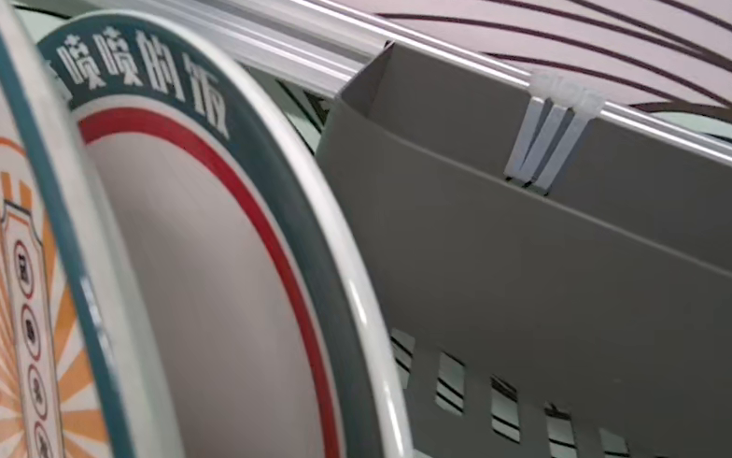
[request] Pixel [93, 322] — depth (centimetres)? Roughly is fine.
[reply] 6 cm
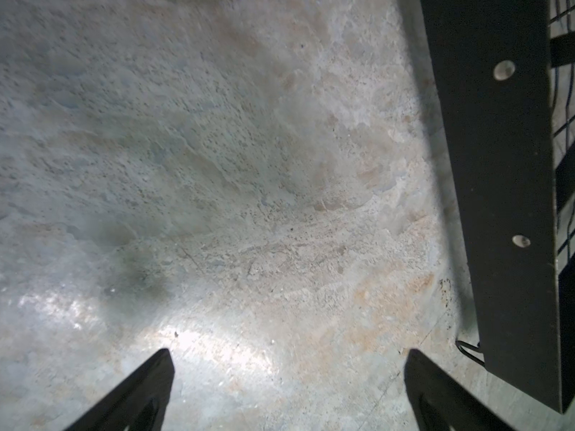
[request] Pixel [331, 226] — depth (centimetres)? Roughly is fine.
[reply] 16 cm
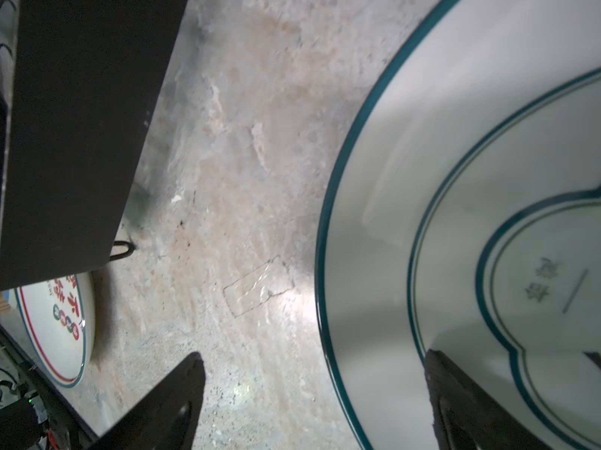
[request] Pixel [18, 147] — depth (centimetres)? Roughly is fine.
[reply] 11 cm
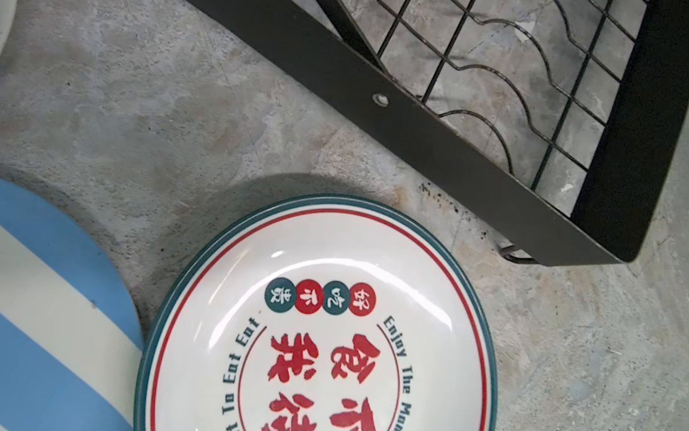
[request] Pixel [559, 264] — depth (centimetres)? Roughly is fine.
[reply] 26 cm
